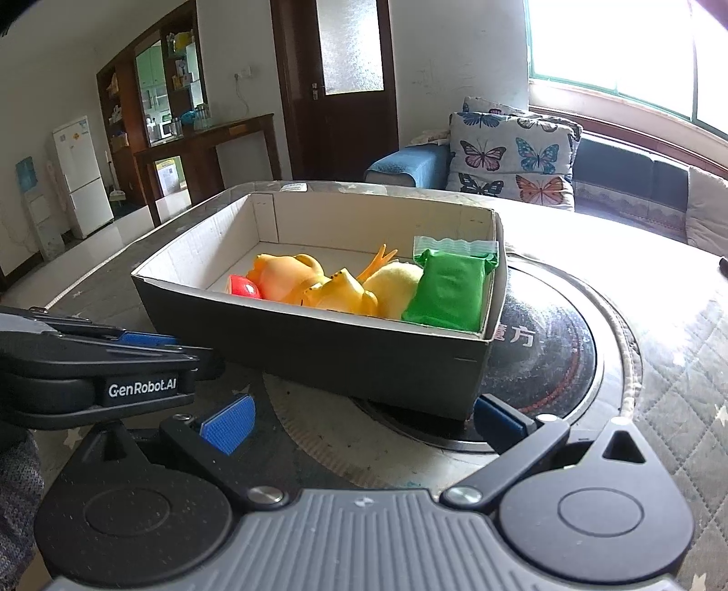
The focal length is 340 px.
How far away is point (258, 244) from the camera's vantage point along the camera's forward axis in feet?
1.317

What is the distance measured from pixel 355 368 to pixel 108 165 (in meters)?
4.769

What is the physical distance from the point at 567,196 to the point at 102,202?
439.4 centimetres

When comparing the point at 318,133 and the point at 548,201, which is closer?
the point at 548,201

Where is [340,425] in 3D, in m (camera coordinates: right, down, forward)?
(-0.015, 0.070, 0.206)

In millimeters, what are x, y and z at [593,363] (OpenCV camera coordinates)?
(184, 38, 224)

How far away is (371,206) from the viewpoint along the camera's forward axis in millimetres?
334

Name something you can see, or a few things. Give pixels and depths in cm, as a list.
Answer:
- orange rubber chicken (291, 277): 25.8 cm
- yellow plush (391, 283): 22.2 cm
- round dark turntable (554, 358): 23.4 cm
- red-rimmed round toy (243, 286): 23.8 cm
- dark cardboard box (318, 345): 19.5 cm
- green packet (448, 291): 18.5 cm

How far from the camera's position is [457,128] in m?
1.402

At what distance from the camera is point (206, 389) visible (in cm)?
23.1

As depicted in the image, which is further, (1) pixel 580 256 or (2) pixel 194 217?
(2) pixel 194 217

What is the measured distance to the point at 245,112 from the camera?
2.165 meters

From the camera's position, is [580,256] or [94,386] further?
[580,256]

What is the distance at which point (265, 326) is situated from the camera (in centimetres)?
20.0

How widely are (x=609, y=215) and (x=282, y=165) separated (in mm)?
2222

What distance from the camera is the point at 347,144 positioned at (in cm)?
219.3

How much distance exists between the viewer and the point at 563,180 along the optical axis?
1.246m

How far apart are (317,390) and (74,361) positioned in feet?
0.577
